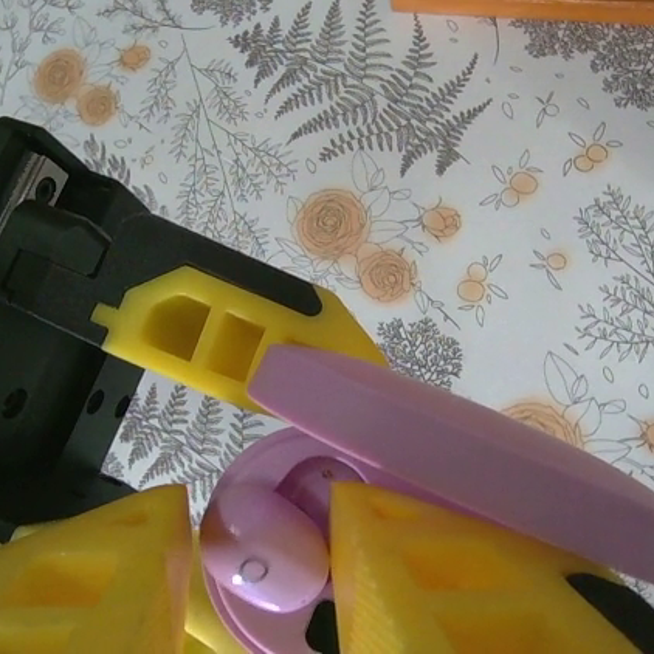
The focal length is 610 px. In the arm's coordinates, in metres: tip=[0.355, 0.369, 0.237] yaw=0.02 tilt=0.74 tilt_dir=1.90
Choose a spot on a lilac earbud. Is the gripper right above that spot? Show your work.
Lilac earbud: at (256, 552)
Going straight down, the gripper lands at: (263, 510)
Error right in the image ~ -0.001 m
Error up in the image ~ -0.006 m
Image right, in the arm's axes = (cos(yaw), sin(yaw)) = (cos(0.02), sin(0.02)) = (1.000, 0.020)
Image up, in the arm's axes = (-sin(yaw), cos(yaw)) = (-0.020, 1.000)
Move = error right * image right + error up * image up = -0.001 * (1.000, 0.020) + (-0.006) * (-0.020, 1.000) = (-0.001, -0.006) m
Target = tip + move = (0.355, 0.369) + (-0.001, -0.006) = (0.354, 0.363) m
Distance to move = sqrt((-0.001)**2 + (-0.006)**2) = 0.006 m
Lined up (within 0.02 m)? 0.006 < 0.02, so yes
